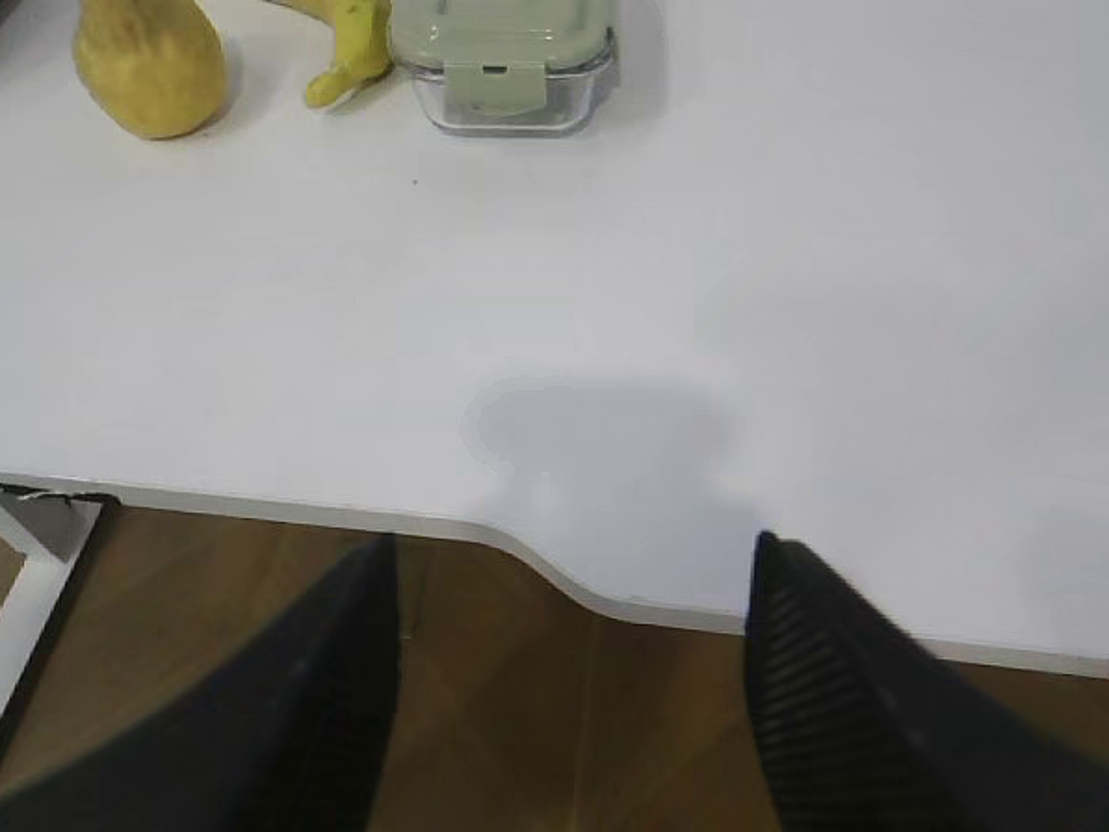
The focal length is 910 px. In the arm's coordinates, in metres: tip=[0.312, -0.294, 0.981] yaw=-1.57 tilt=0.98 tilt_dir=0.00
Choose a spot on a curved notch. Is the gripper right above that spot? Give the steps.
Curved notch: pixel (558, 567)
Going straight down, the gripper lands at: (561, 825)
Offset right in the picture: about 0.000 m
Offset up in the picture: about 0.088 m
Picture right, in the arm's axes = (cos(yaw), sin(yaw)) = (cos(-1.57), sin(-1.57)) = (0.001, -1.000)
Picture up, in the arm's axes = (-sin(yaw), cos(yaw)) = (1.000, 0.001)
Move = offset right * picture right + offset up * picture up = 0.000 * (0.001, -1.000) + 0.088 * (1.000, 0.001) = (0.088, 0.000) m
Goal = tip + move = (0.312, -0.294) + (0.088, 0.000) = (0.400, -0.294) m
Length of the move = sqrt(0.088^2 + 0.000^2) = 0.088 m
Lined up (within 0.02 m)? 0.088 >= 0.02, so no
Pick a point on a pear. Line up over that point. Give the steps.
Pear: pixel (149, 64)
Going straight down, the gripper lands at: (561, 825)
Offset right in the picture: about -0.187 m
Offset up in the picture: about 0.323 m
Picture right, in the arm's axes = (cos(yaw), sin(yaw)) = (cos(-1.57), sin(-1.57)) = (0.001, -1.000)
Picture up, in the arm's axes = (-sin(yaw), cos(yaw)) = (1.000, 0.001)
Move = offset right * picture right + offset up * picture up = -0.187 * (0.001, -1.000) + 0.323 * (1.000, 0.001) = (0.323, 0.187) m
Goal = tip + move = (0.312, -0.294) + (0.323, 0.187) = (0.635, -0.107) m
Length of the move = sqrt(0.323^2 + 0.187^2) = 0.373 m
Lined up before the move (within 0.02 m)? 0.373 >= 0.02, so no
